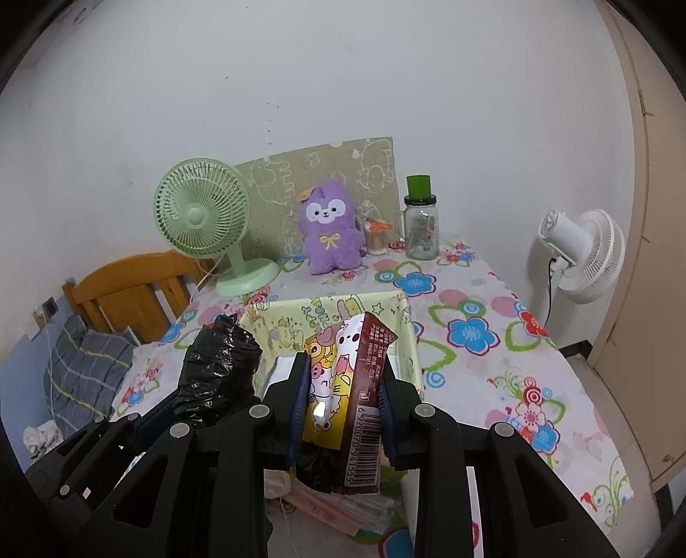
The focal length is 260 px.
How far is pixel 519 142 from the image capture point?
0.54m

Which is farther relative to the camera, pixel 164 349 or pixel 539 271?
pixel 539 271

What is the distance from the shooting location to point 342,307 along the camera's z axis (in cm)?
32.2

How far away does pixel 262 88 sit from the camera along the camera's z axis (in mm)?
503

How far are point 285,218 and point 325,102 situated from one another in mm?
333

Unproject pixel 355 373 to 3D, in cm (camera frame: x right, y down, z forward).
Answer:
(0.5, 2.9, 9.4)

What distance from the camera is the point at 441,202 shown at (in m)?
0.66

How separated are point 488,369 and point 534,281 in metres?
0.71

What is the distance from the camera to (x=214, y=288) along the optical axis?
657 mm

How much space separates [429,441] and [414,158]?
2.255ft

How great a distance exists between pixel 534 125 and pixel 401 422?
34.98 inches

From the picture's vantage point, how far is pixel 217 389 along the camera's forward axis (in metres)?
0.11

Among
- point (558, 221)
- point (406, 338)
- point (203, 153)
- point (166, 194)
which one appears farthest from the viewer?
point (203, 153)

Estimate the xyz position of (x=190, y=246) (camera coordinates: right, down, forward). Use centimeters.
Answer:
(-31.9, -10.1, 49.0)

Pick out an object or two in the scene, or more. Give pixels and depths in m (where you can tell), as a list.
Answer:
- tissue pack [347,386]: 0.092 m
- purple plush toy [330,234]: 0.583 m
- black roll [218,365]: 0.118 m
- box [411,338]: 0.236 m
- glass jar [422,231]
- green desk fan [203,214]: 0.450 m

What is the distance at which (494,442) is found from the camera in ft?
0.20

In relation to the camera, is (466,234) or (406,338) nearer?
(406,338)

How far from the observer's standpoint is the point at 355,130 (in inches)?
22.51
